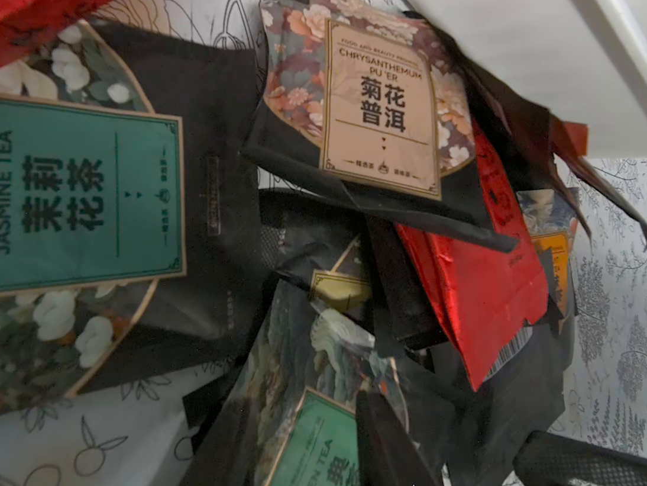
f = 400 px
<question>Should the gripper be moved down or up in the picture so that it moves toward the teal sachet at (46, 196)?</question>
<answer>up</answer>
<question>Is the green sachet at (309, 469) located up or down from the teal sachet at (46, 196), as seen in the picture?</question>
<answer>down</answer>
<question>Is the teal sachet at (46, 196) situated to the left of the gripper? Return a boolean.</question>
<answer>True</answer>
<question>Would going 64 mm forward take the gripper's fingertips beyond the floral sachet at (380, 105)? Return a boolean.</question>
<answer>True</answer>
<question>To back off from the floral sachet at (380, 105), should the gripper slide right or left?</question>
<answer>left</answer>
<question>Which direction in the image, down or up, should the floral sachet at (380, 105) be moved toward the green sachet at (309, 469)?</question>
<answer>down</answer>
